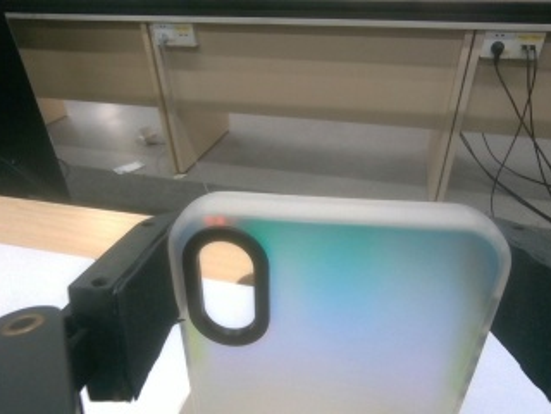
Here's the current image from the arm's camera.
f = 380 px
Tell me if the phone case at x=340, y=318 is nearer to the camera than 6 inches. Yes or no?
Yes.
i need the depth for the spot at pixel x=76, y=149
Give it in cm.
210.8 centimetres.
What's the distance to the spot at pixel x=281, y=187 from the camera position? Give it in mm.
1698 millimetres.
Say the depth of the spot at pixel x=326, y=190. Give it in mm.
1660 millimetres.
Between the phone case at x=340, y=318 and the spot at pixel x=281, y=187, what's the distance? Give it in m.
1.619 metres.
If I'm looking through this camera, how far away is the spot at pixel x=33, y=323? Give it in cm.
6.6 centimetres.
